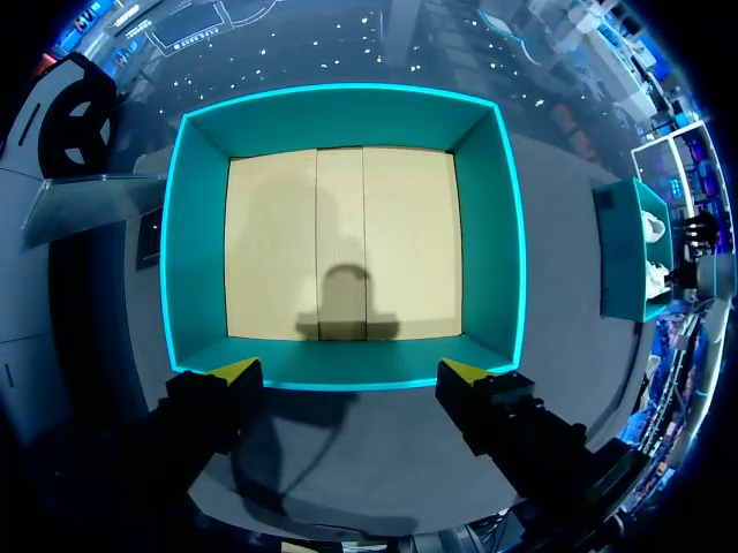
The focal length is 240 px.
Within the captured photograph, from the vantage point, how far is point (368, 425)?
13.46 inches

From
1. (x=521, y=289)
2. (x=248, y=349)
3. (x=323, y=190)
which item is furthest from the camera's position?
(x=323, y=190)

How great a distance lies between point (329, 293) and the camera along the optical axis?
334mm

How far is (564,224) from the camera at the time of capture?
34.9 cm

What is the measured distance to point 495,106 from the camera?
199mm

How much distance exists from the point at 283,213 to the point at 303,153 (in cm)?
9.7

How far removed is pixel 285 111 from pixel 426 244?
257mm

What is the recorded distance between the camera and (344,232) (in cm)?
33.2

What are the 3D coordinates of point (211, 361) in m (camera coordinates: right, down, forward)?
(-0.165, 0.095, 0.222)

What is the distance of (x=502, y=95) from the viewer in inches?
13.41

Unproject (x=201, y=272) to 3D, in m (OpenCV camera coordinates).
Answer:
(-0.205, -0.004, 0.267)

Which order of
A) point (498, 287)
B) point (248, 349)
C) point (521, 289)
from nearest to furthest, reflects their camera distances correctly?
point (521, 289), point (498, 287), point (248, 349)

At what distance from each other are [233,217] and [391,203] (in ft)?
0.77

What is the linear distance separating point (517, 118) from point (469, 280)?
36.9cm

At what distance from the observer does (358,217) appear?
1.090 feet

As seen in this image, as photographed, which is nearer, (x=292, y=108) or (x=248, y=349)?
(x=292, y=108)

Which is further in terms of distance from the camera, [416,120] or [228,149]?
[228,149]

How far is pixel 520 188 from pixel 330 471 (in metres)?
0.62

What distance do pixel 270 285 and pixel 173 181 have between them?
0.641ft

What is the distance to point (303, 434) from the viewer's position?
33.8 cm

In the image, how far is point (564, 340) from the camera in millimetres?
354

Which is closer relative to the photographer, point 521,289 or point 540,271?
point 521,289

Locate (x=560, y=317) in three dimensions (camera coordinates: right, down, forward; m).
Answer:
(0.391, 0.082, 0.352)
